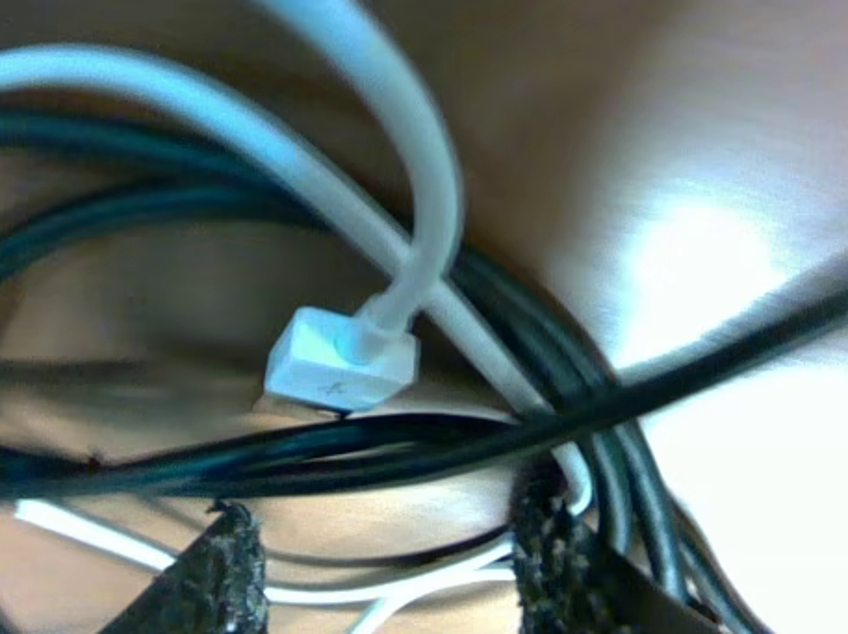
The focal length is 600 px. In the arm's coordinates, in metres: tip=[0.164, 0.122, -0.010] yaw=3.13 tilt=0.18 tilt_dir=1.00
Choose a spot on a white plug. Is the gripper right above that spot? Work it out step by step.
White plug: at (312, 377)
Where the gripper would land: (382, 515)
Offset right in the image ~ -0.008 m
Offset up in the image ~ 0.034 m
Image right, in the arm's axes = (cos(yaw), sin(yaw)) = (cos(3.13), sin(3.13)) = (-1.000, 0.012)
Image up, in the arm's axes = (-sin(yaw), cos(yaw)) = (-0.012, -1.000)
Move = offset right * image right + offset up * image up = -0.008 * (-1.000, 0.012) + 0.034 * (-0.012, -1.000) = (0.008, -0.034) m
New position = tip + move = (0.164, 0.122) + (0.008, -0.034) = (0.172, 0.088) m
Length of the move = sqrt(0.008**2 + (-0.034)**2) = 0.035 m
Lined up (within 0.02 m)? 0.035 >= 0.02, so no
